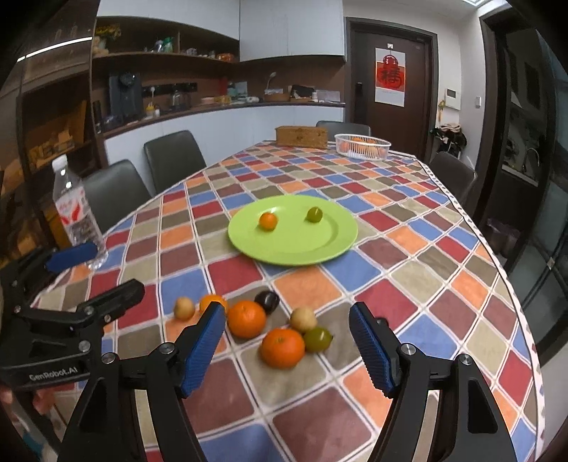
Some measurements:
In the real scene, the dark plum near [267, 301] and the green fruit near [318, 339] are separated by 7.2 cm, point to point.
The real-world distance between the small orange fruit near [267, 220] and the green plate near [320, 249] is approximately 10.2 cm.
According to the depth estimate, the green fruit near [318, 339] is 19.3 cm from the camera.
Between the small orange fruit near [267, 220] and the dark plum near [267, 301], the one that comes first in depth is the dark plum.
